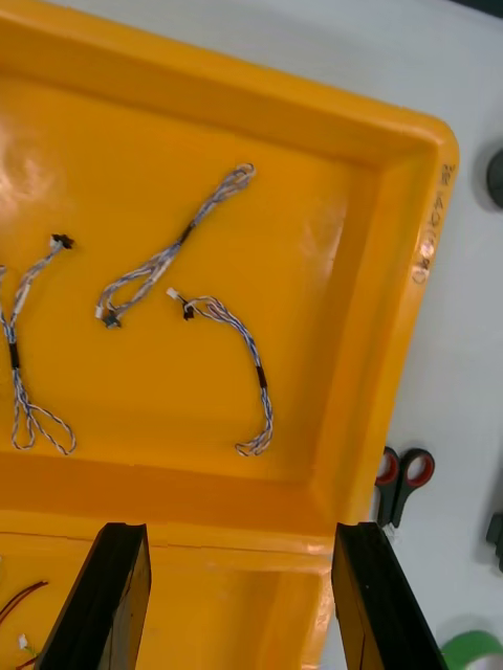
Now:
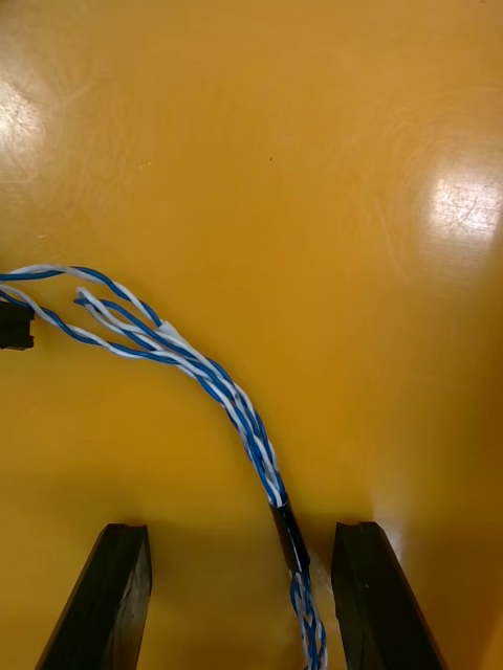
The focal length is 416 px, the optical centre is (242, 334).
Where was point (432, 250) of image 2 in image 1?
[298, 293]
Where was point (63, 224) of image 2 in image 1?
[203, 285]
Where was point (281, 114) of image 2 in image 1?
[259, 259]
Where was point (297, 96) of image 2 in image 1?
[263, 255]
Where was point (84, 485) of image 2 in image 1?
[201, 360]
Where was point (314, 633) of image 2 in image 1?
[269, 409]
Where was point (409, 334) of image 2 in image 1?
[293, 315]
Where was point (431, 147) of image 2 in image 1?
[296, 267]
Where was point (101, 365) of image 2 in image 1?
[210, 324]
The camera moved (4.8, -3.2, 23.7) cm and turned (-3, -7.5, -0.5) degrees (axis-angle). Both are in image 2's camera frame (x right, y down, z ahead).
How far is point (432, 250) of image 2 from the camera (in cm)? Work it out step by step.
Same point in image 1: (298, 293)
Lens distortion: small
Without the rotation = (298, 293) rotated by (3, 7.5, 0.5) degrees = (356, 270)
Shift in x = 356 − 432 = -76 px
Pixels from centre = 356 − 242 = 114 px
Depth = (focal length × move right − pixels from centre × move ahead) / shift = (416 × 4.8 − 114 × 23.7) / (-76) = (1996.8 − 2701.8) / (-76) = -705 / (-76) = 9.3 cm
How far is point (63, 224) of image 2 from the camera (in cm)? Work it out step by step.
Same point in image 1: (203, 285)
Lens distortion: small
Without the rotation = (203, 285) rotated by (3, 7.5, 0.5) degrees = (258, 263)
Shift in x = 258 − 63 = 195 px
Pixels from centre = 258 − 242 = 16 px
Depth = (focal length × move right − pixels from centre × move ahead) / shift = (416 × 4.8 − 16 × 23.7) / 195 = (1996.8 − 379.2) / 195 = 1617.6 / 195 = 8.3 cm
